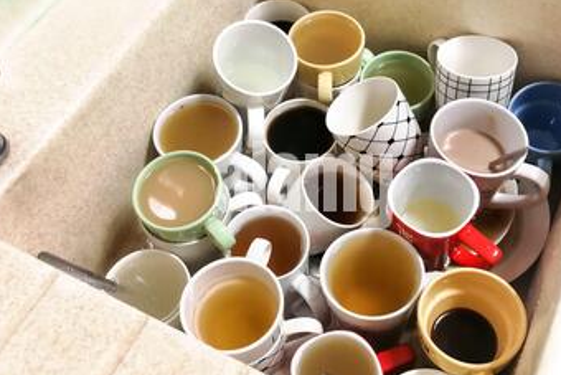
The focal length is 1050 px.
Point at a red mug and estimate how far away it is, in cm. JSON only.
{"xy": [443, 199], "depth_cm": 94.1}
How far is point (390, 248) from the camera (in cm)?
92.5
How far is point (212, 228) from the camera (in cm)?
90.1
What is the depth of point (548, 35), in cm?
97.0
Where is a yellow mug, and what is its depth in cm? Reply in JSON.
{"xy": [485, 306], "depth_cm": 89.4}
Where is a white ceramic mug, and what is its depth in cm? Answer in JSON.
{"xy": [273, 286], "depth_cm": 88.8}
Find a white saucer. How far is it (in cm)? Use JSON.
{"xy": [523, 240], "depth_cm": 95.6}
